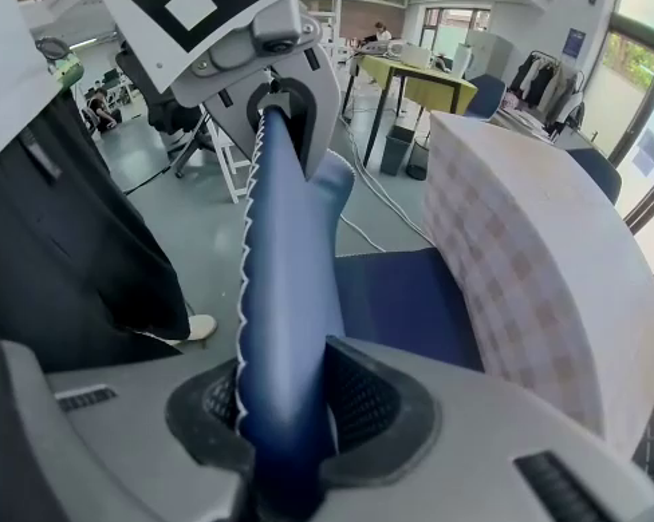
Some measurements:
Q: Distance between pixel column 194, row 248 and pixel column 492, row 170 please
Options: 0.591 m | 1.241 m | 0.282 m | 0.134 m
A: 1.241 m
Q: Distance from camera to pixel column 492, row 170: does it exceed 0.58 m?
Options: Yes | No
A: No
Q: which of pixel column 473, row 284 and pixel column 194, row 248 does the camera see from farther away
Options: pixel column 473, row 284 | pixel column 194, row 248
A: pixel column 194, row 248
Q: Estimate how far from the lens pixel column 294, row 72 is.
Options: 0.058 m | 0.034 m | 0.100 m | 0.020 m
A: 0.100 m
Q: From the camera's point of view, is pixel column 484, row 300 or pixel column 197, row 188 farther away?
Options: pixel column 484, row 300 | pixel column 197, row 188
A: pixel column 197, row 188
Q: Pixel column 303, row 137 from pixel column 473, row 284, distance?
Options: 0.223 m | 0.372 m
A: 0.372 m
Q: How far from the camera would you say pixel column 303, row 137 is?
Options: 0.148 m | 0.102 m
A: 0.148 m
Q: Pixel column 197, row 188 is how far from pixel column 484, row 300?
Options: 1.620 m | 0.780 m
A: 1.620 m
